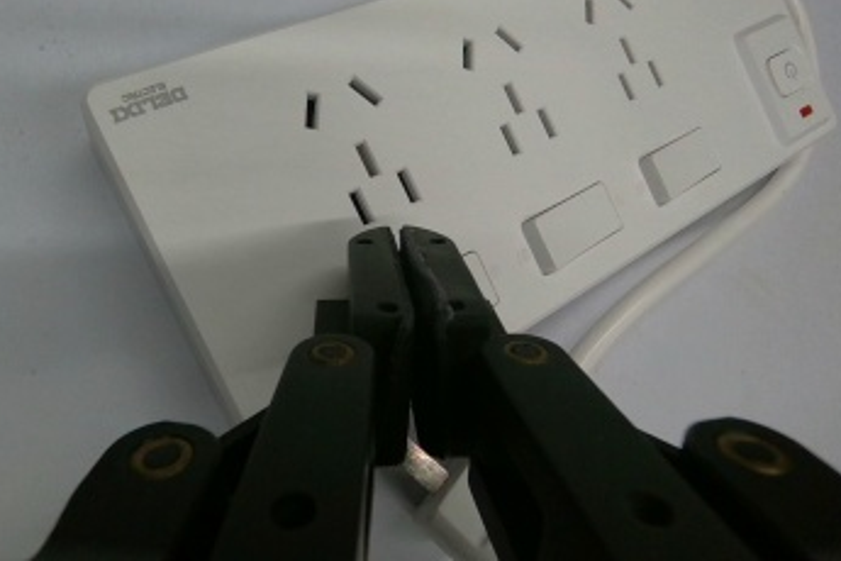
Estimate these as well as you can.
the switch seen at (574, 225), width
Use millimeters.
14 mm
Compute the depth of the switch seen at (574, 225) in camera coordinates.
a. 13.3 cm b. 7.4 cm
a
